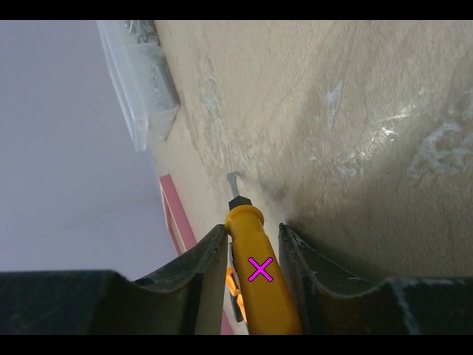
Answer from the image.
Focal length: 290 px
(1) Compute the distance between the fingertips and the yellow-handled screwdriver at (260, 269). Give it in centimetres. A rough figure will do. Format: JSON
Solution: {"answer_cm": 4}
